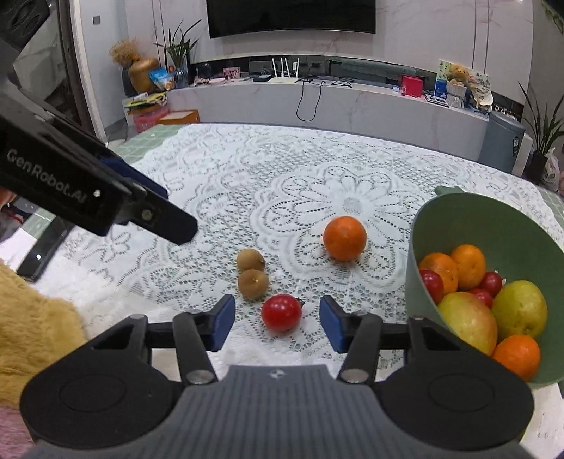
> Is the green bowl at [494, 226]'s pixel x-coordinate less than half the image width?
No.
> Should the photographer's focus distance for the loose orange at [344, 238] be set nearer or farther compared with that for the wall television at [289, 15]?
Nearer.
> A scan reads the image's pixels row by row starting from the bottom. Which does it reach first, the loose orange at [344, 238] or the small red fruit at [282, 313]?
The small red fruit.
